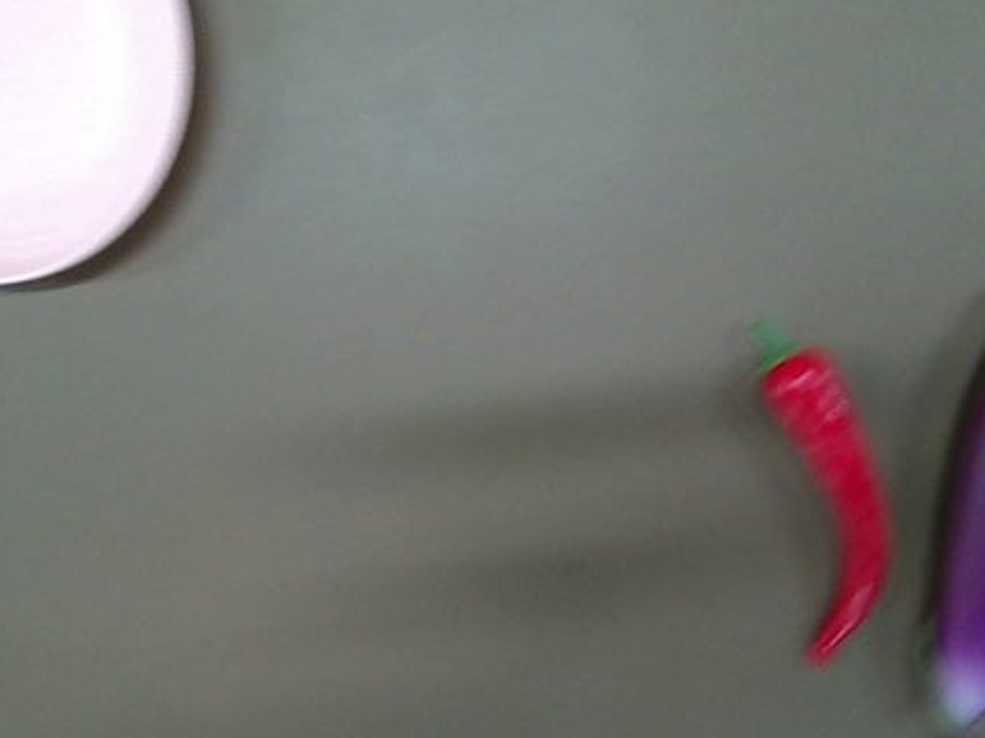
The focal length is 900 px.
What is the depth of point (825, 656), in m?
0.444
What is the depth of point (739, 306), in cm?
41.0
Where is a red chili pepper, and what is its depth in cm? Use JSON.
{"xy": [802, 385], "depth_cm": 39.6}
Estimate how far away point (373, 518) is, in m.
0.437
